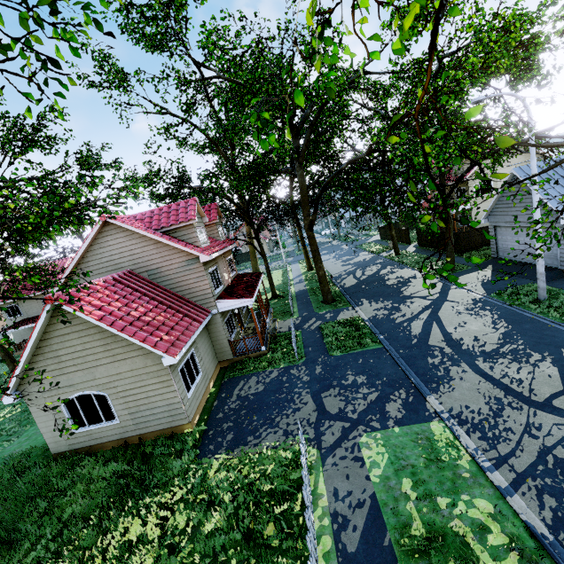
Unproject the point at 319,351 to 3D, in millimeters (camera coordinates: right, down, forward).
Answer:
(2020, 3752, 15253)

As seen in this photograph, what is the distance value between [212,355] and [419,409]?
1036cm

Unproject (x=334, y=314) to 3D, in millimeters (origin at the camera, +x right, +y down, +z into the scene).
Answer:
(3721, 2298, 20056)

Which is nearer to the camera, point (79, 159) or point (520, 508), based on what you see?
point (520, 508)

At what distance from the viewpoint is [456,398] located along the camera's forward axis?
975cm

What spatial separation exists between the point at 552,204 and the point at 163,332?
69.8 ft

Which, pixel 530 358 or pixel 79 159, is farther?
pixel 79 159

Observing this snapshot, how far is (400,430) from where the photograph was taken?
8977 mm

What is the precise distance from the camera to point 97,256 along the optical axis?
49.1ft

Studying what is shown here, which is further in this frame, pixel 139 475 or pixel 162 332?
pixel 162 332

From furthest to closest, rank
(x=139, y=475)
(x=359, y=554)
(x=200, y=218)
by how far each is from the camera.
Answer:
(x=200, y=218) > (x=139, y=475) > (x=359, y=554)

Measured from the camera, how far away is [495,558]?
17.9 feet

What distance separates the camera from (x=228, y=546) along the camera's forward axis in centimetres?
667

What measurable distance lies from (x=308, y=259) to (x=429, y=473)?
30932 mm

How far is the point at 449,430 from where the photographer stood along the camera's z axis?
28.3ft

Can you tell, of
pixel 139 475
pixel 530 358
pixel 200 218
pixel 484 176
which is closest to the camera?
pixel 484 176

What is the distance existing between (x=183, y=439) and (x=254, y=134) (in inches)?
442

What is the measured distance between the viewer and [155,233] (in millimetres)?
14521

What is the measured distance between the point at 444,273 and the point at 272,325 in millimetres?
16663

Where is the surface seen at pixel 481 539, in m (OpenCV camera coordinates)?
(4.12, 5.34, 5.87)

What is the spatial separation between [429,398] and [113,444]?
12530 mm

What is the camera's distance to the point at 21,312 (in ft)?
115

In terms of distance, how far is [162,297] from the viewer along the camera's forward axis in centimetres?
1406
